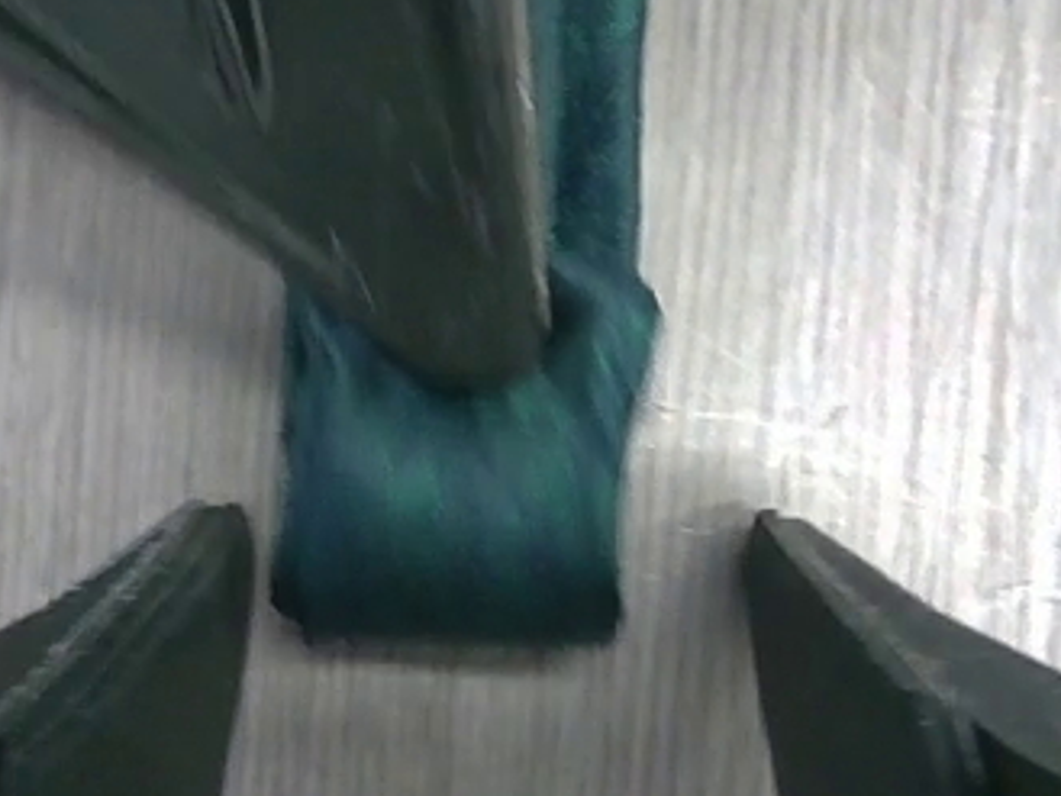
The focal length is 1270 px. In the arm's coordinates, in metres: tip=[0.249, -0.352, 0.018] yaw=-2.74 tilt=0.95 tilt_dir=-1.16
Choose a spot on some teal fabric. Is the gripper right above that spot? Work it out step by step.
Teal fabric: at (443, 517)
Where the gripper would land: (500, 542)
Gap right in the image ≈ -0.006 m
Gap up in the image ≈ 0.003 m
Image right, in the arm's axes = (cos(yaw), sin(yaw)) = (cos(-2.74), sin(-2.74)) = (-0.920, -0.391)
Image up, in the arm's axes = (-sin(yaw), cos(yaw)) = (0.391, -0.920)
Move = gap right · image right + gap up · image up = -0.006 · (-0.920, -0.391) + 0.003 · (0.391, -0.920) = (0.007, 0.000) m
New position = tip + move = (0.249, -0.352) + (0.007, 0.000) = (0.256, -0.352) m
Distance to move = √(0.007² + 0.000²) = 0.007 m
Lined up (within 0.02 m)? 0.007 < 0.02, so yes
